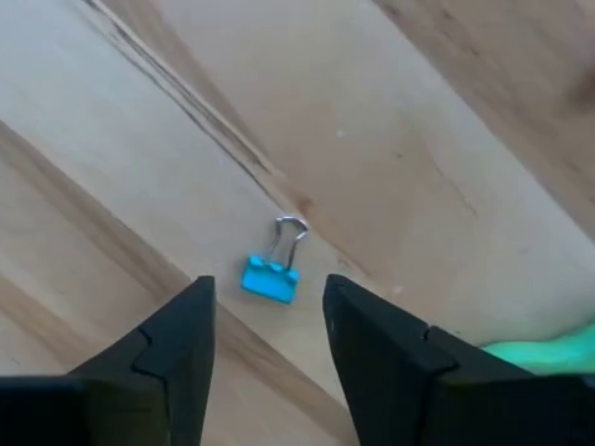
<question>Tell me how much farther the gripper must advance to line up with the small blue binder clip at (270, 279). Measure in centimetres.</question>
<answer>approx. 1.4 cm</answer>
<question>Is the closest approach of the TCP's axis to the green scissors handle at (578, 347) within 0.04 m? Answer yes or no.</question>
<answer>no</answer>
